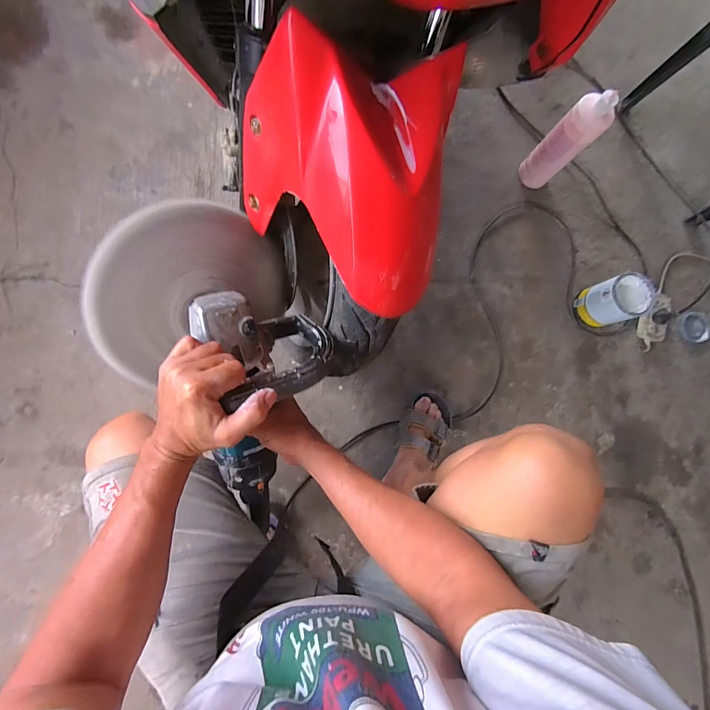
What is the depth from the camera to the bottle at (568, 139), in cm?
82.6
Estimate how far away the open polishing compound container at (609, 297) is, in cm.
85.8
